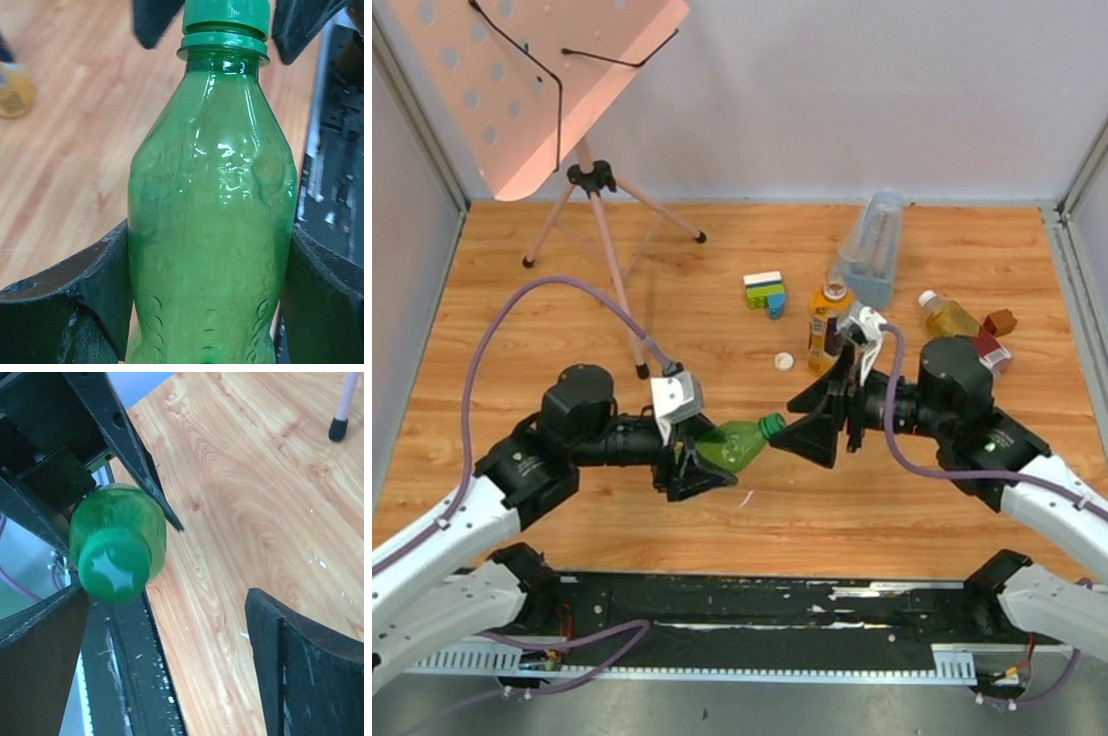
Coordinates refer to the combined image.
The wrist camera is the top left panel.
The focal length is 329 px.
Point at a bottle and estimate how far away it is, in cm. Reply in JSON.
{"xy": [212, 190], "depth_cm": 9.4}
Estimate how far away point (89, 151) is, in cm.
36.3
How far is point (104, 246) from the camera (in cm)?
10.3
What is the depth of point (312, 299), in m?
0.09
